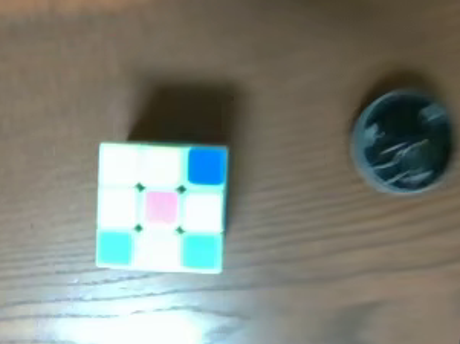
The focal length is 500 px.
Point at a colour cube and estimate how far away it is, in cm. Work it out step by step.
Position in the image: (159, 179)
Opposite edges: (98, 205), (224, 210)
Size in the image = sqrt((224 - 98)^2 + (210 - 205)^2) = 126 px
True size ≈ 5.5 cm
Depth = focal length * true size / size in the image = 500 * 5.5 / 126 = 21.8 cm
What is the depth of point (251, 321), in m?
0.28
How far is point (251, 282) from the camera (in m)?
0.28
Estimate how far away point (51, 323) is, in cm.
28.3
